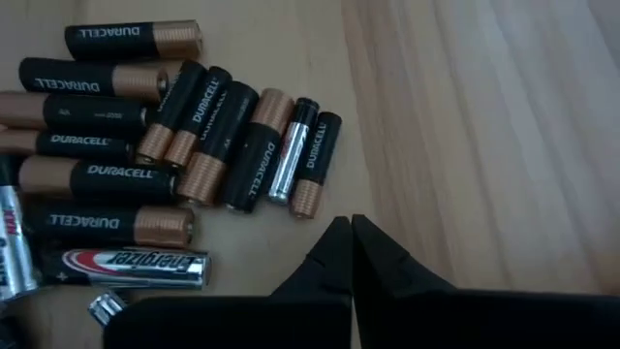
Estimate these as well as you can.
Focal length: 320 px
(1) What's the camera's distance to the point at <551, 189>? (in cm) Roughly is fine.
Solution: 14 centimeters
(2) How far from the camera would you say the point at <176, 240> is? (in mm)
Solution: 109 millimeters
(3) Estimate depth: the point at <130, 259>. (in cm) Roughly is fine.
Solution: 10 centimeters
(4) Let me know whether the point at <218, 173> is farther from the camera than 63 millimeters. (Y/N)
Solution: Y
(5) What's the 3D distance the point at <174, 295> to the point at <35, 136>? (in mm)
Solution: 76 millimeters
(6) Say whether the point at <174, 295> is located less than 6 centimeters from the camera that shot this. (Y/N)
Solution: N
